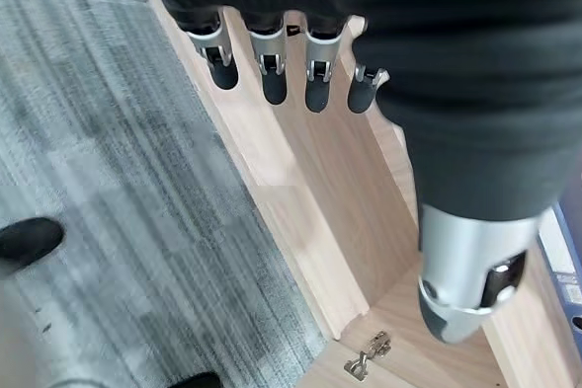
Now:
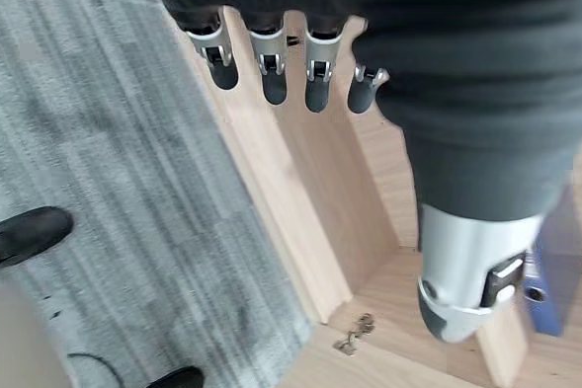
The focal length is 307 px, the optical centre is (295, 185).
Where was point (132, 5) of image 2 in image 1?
[121, 6]
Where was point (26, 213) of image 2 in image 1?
[14, 225]
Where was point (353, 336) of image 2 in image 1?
[365, 357]
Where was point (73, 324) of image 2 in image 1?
[65, 337]
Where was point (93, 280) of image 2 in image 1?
[85, 292]
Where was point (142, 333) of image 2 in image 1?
[137, 347]
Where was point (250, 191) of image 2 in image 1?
[251, 194]
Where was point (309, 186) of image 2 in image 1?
[316, 187]
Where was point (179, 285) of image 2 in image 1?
[176, 296]
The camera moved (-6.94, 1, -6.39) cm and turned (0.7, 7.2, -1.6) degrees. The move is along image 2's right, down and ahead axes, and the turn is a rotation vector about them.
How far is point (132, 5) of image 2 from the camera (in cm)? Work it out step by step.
In image 1: (121, 6)
Lens distortion: small
Corrected for the turn = (121, 6) rotated by (-0.7, -7.2, 1.6) degrees = (73, -9)
Parallax in x = 73 - 132 = -59 px
Pixels from centre = 73 - 295 = -222 px
Depth = (focal length * move right - pixels from centre * move ahead) / parallax = (307 * (-6.94) - (-222) * (-6.39)) / (-59) = (-2130.58 - 1418.58) / (-59) = -3549.16 / (-59) = 60.2 cm
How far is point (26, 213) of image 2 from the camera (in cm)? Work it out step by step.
In image 1: (14, 225)
Lens distortion: small
Corrected for the turn = (14, 225) rotated by (-0.7, -7.2, 1.6) degrees = (-68, 225)
Parallax in x = -68 - 26 = -94 px
Pixels from centre = -68 - 295 = -363 px
Depth = (focal length * move right - pixels from centre * move ahead) / parallax = (307 * (-6.94) - (-363) * (-6.39)) / (-94) = (-2130.58 - 2319.57) / (-94) = -4450.15 / (-94) = 47.3 cm
